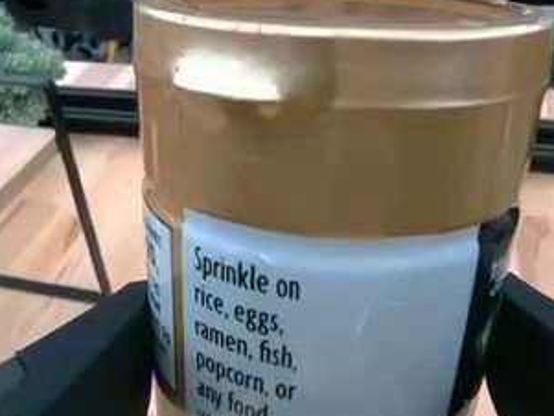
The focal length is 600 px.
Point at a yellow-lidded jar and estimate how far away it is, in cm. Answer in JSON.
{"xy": [341, 100], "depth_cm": 6.2}
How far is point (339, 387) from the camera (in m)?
0.075
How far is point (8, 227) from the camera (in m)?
0.527
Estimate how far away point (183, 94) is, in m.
0.067
